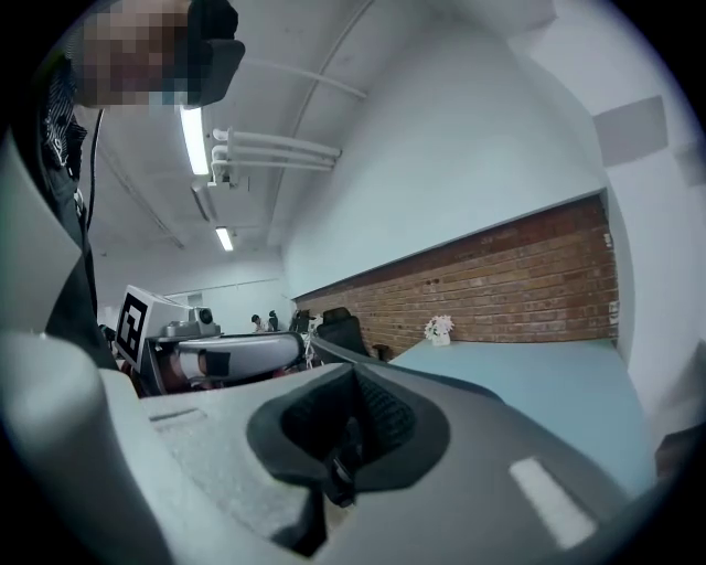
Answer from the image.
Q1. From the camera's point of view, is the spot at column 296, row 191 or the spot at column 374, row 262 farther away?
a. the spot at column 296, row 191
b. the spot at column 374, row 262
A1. a

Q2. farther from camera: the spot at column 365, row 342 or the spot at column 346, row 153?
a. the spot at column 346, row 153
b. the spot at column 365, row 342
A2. b

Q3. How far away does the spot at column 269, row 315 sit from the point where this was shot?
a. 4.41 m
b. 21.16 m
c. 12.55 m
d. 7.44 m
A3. a

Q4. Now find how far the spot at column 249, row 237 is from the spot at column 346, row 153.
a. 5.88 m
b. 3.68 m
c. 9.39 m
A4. b

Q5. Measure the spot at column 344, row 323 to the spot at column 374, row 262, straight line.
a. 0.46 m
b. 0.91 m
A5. b

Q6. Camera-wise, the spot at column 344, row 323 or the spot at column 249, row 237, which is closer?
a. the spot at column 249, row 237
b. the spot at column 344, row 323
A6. b

